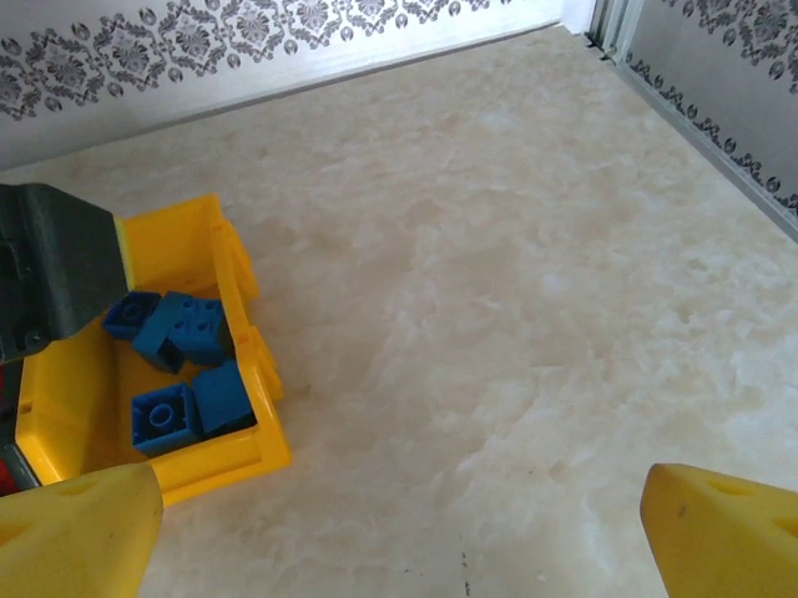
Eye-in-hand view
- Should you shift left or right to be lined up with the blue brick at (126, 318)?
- left
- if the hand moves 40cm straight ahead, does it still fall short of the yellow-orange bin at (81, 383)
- no
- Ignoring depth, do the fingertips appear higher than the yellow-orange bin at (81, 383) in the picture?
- no
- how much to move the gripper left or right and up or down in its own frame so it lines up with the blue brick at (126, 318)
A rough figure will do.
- left: 19cm and down: 9cm
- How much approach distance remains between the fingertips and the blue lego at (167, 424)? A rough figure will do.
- 15cm
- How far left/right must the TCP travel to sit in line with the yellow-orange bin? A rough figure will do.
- left: 19cm
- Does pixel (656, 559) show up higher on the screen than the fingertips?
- no
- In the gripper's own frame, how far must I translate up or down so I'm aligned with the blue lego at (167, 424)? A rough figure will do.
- down: 11cm
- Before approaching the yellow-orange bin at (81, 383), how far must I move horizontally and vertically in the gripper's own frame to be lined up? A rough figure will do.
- left: 19cm and down: 10cm
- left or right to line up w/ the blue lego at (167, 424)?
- left
